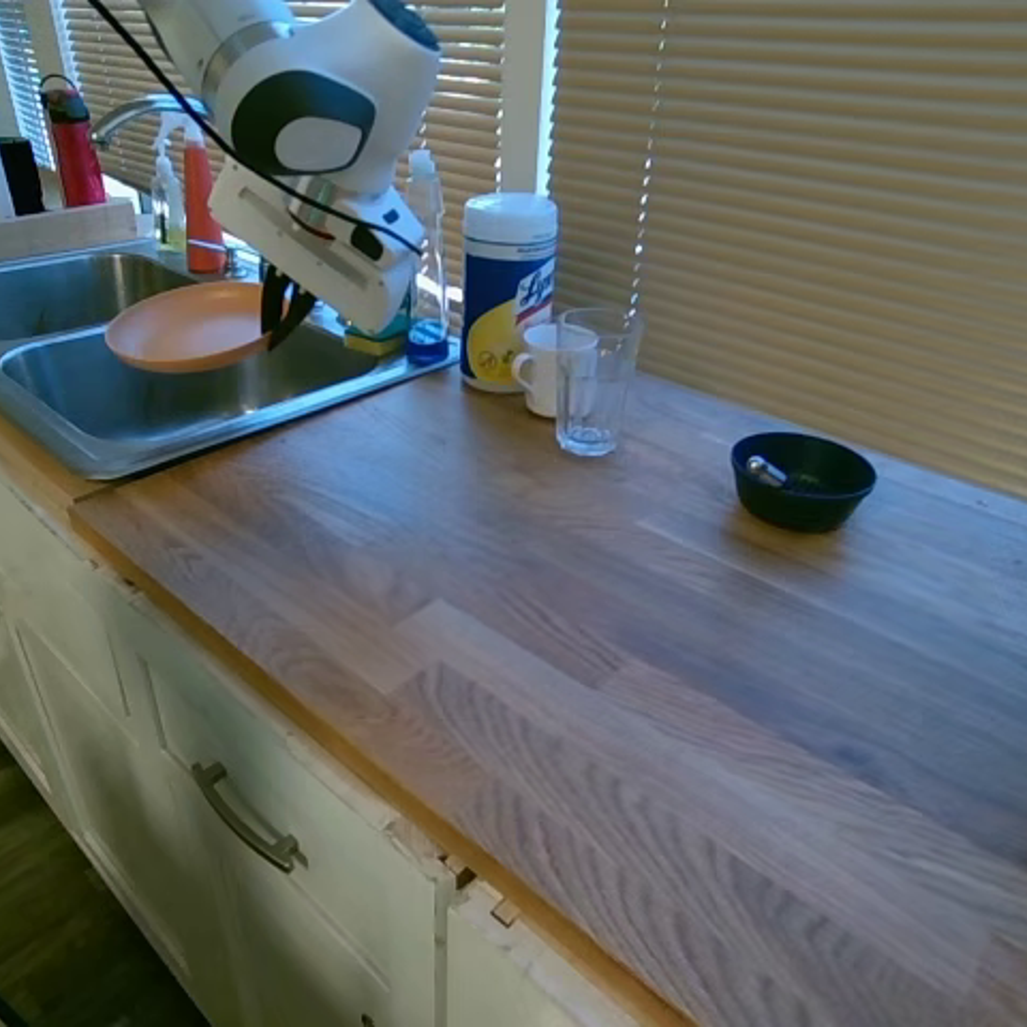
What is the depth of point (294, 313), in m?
0.813
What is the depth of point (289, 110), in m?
0.573
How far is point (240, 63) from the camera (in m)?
0.570
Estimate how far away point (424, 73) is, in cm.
62.6
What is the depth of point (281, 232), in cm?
75.7
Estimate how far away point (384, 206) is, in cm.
71.9
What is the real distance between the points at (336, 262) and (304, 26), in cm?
20.4
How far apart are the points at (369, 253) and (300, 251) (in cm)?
8.2
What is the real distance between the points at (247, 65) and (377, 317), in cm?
24.2
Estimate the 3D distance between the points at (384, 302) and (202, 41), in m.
0.243
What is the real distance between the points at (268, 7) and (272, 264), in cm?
23.8
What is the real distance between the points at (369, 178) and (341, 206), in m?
0.032
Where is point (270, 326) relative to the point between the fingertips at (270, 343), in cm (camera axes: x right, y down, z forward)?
0.6, -1.1, -2.8
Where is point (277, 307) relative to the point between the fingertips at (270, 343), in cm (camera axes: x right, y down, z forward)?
1.5, -2.6, -4.5
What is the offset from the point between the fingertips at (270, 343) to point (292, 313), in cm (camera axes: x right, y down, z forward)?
3.1, -1.9, -4.8
